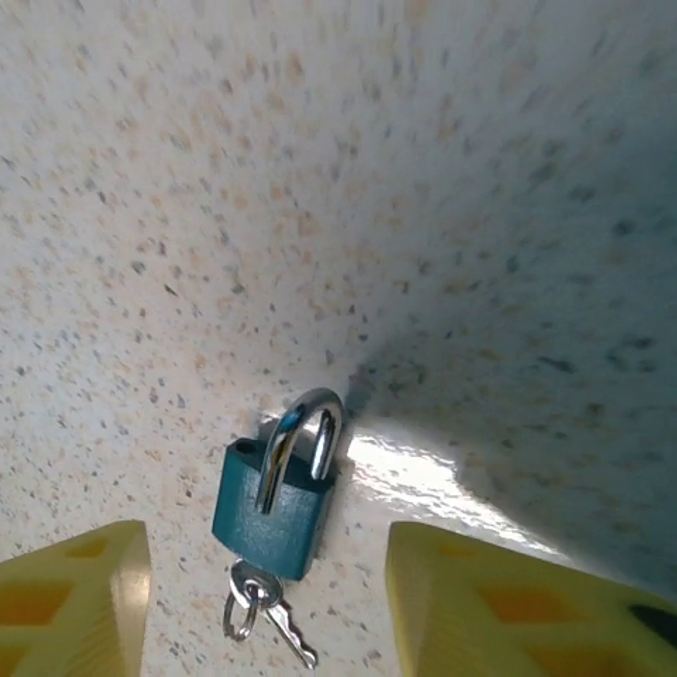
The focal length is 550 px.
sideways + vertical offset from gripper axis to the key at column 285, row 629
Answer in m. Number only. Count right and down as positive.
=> (0.005, 0.052)
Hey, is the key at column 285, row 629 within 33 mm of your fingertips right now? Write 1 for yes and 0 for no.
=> 0
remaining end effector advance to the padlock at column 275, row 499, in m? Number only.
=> 0.018
